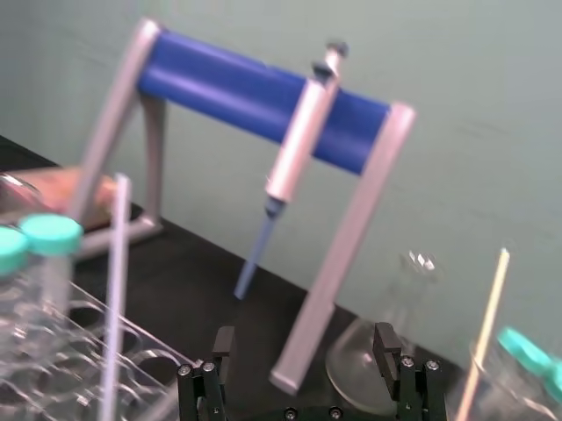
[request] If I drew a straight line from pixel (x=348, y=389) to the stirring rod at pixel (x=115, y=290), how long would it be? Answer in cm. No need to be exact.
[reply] Around 24 centimeters.
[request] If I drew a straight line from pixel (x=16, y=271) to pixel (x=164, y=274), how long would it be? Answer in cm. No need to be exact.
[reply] Around 23 centimeters.
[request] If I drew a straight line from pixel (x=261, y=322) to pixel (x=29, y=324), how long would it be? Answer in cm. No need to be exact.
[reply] Around 23 centimeters.
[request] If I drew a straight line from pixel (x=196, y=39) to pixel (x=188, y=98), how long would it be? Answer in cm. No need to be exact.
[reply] Around 51 centimeters.
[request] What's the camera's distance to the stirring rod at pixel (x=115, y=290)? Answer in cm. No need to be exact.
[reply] Around 18 centimeters.
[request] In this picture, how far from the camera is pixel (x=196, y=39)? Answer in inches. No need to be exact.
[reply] Around 30 inches.
